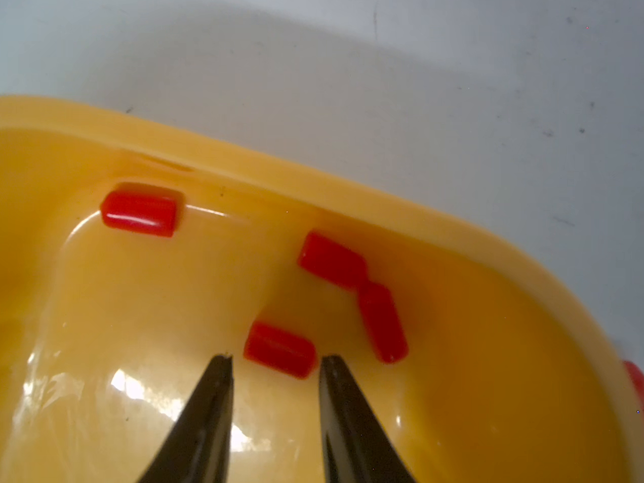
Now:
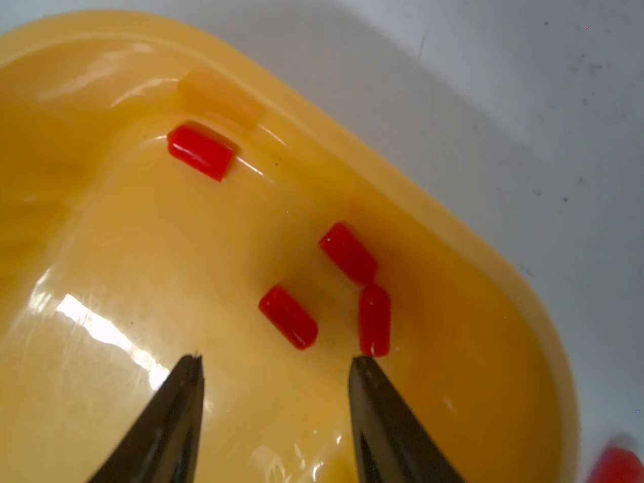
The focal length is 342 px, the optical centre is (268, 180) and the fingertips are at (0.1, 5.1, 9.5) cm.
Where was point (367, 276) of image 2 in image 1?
[358, 276]
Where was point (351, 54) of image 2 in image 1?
[300, 58]
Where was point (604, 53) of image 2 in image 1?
out of view
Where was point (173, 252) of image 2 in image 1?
[144, 324]
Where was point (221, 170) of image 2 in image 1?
[170, 224]
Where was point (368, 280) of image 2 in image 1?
[361, 280]
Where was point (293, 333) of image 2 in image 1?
[288, 364]
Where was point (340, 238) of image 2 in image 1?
[316, 248]
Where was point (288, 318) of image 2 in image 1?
[278, 351]
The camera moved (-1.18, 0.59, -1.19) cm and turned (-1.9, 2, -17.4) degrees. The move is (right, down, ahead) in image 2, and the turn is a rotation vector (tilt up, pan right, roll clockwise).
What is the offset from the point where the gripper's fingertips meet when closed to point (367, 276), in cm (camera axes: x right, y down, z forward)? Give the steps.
Match in image 1: (358, 276)
Lens distortion: small, but non-square pixels can throw off triangulation
Depth ≈ 13.2 cm
Right of the camera ≈ 3.8 cm
Down from the camera ≈ 3.4 cm
Offset = (right, down, depth) - fingertips = (3.8, 3.4, 13.2) - (0.1, 5.1, 9.5) = (3.7, -1.7, 3.7) cm
Is that point where the fingertips would close? no
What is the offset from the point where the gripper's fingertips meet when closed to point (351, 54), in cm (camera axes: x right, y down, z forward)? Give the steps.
Match in image 1: (300, 58)
Lens distortion: small, but non-square pixels can throw off triangulation
Depth ≈ 13.8 cm
Right of the camera ≈ 3.4 cm
Down from the camera ≈ -4.7 cm
Offset = (right, down, depth) - fingertips = (3.4, -4.7, 13.8) - (0.1, 5.1, 9.5) = (3.3, -9.8, 4.3) cm
Is that point where the fingertips would close? no
